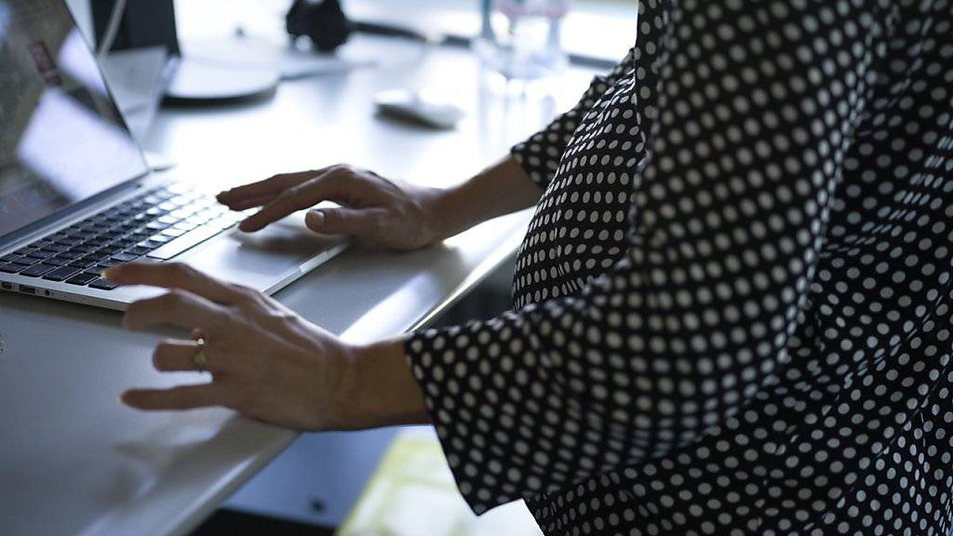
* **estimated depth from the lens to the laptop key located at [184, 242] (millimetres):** 1212
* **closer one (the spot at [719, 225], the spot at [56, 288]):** spot at [719, 225]
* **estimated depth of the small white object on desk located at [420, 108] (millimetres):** 1596
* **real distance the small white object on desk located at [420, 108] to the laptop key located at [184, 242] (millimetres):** 444
